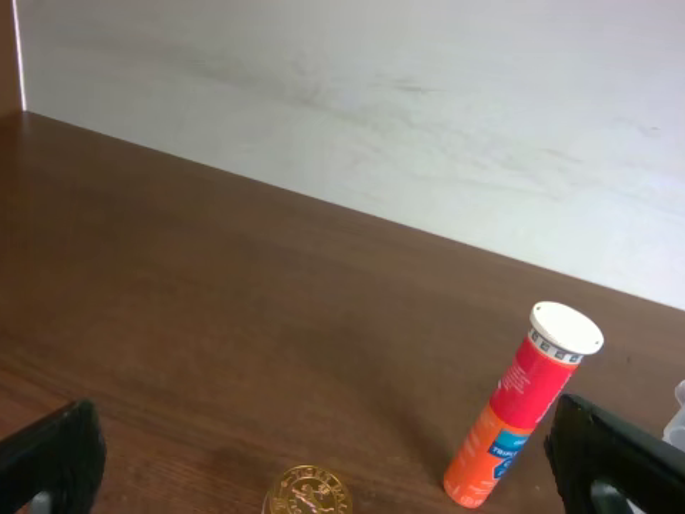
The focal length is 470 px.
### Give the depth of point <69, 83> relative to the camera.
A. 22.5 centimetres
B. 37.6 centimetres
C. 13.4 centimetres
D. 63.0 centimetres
D

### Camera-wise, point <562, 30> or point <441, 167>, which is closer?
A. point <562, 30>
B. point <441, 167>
A

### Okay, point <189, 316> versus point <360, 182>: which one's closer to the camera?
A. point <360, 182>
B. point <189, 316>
B

